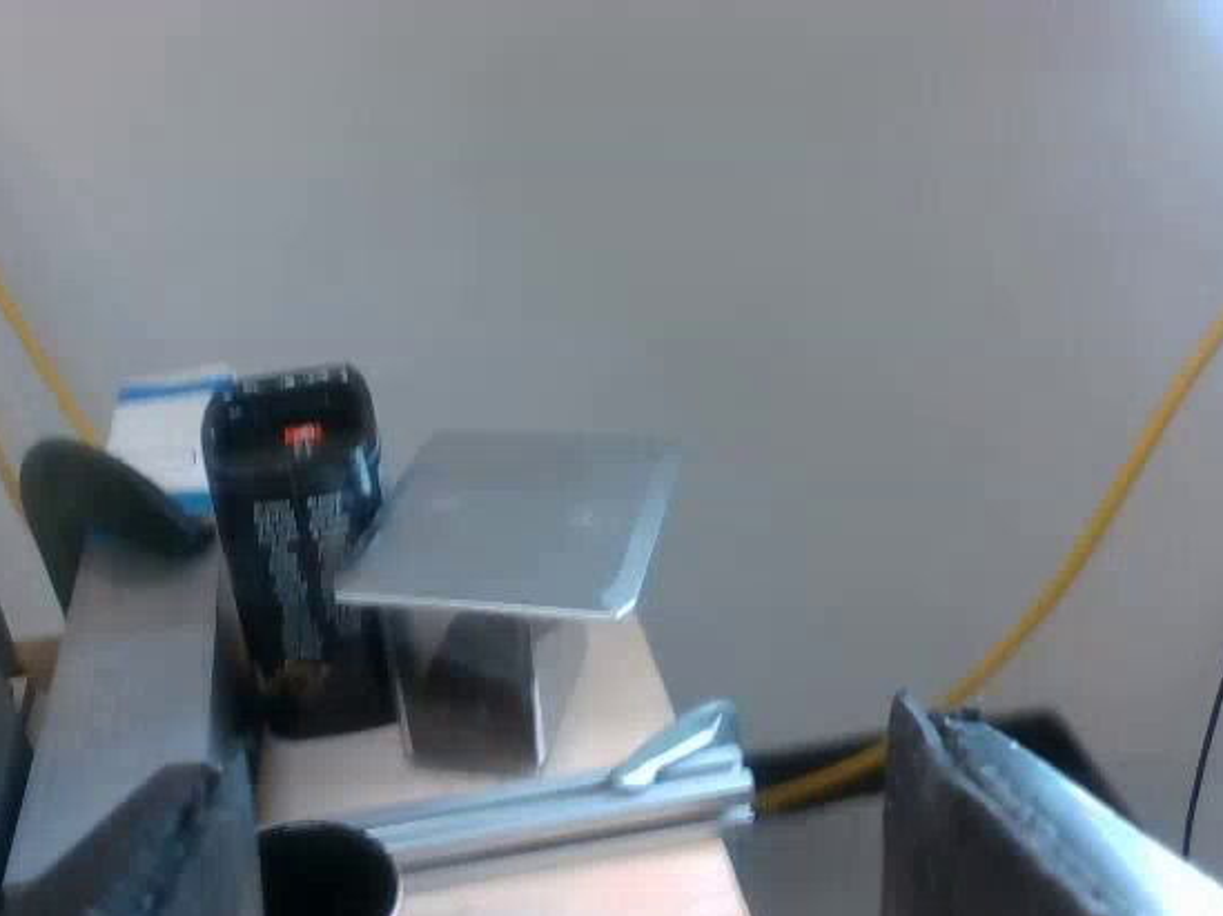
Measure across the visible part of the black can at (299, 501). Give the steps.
Physical size ≈ 18.6 cm
Opposite edges: (279, 375), (338, 731)
Apparent size = √((338 − 279)² + (731 − 375)²) = 361 px
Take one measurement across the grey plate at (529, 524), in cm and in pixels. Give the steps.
Physical size ≈ 13.6 cm
Opposite edges: (382, 518), (658, 528)
Apparent size = √((658 − 382)² + (528 − 518)²) = 276 px
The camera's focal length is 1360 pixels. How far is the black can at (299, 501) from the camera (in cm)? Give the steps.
Depth = focal length × physical size / apparent size = 1360 × 18.6 / 361 = 70.1 cm
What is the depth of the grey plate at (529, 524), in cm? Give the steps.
Depth = focal length × physical size / apparent size = 1360 × 13.6 / 276 = 67.0 cm
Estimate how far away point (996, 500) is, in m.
1.39
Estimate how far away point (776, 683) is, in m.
1.47
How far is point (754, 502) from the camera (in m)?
1.34
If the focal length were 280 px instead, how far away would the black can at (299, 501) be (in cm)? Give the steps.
Depth = focal length × physical size / apparent size = 280 × 18.6 / 361 = 14.4 cm
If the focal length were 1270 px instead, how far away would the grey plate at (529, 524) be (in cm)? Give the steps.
Depth = focal length × physical size / apparent size = 1270 × 13.6 / 276 = 62.6 cm
